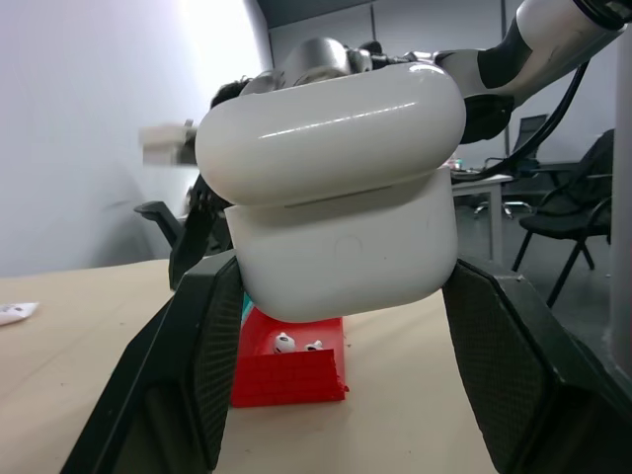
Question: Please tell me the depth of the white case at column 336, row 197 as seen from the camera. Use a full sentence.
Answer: The depth of the white case at column 336, row 197 is 3.3 in.

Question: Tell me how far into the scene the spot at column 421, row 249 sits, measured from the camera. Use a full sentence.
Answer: The spot at column 421, row 249 lies at roughly 3.3 in from the camera.

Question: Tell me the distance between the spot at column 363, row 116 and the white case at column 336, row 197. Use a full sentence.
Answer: The distance of the spot at column 363, row 116 from the white case at column 336, row 197 is about 0.7 in.

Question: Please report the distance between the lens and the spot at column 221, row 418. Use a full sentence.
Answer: From where the picture was taken, the spot at column 221, row 418 is about 2.9 in away.

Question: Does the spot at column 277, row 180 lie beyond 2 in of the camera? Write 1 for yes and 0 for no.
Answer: 1

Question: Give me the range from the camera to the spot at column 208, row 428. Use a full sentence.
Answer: The spot at column 208, row 428 lies at roughly 2.6 in from the camera.

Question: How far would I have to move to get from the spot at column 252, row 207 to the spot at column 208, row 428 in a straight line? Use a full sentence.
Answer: A straight line from the spot at column 252, row 207 to the spot at column 208, row 428 would be 1.7 in long.

